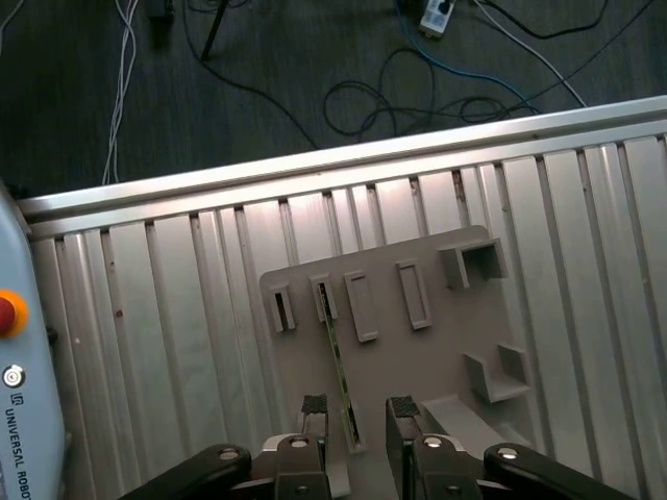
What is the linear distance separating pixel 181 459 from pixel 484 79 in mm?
1290

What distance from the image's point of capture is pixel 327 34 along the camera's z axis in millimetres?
1228

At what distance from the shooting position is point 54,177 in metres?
1.19

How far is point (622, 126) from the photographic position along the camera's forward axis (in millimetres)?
382

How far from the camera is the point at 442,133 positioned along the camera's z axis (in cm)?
37.6

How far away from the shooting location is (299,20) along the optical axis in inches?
48.27

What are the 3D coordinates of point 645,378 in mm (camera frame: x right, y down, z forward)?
(288, 112, 374)

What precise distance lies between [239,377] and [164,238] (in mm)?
140

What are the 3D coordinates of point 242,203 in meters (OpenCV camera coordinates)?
(-0.080, -0.047, 0.370)

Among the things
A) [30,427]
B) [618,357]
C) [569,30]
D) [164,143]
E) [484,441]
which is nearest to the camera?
[484,441]

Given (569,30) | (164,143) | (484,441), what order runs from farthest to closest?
(569,30), (164,143), (484,441)

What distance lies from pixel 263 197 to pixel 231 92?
97.5 cm

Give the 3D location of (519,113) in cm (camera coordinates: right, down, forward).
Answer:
(57.1, -43.5, 124.5)

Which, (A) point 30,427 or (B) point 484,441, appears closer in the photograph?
(B) point 484,441

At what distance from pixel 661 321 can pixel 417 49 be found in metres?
1.10

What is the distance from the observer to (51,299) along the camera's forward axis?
357mm

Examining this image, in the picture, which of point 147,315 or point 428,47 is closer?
point 147,315

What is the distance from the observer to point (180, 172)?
3.927 ft

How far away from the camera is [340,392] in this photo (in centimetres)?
35.6

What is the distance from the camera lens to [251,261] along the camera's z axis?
14.49 inches

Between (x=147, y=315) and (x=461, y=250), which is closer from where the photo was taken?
(x=461, y=250)

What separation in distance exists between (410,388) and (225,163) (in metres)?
1.00

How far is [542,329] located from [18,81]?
1503 mm
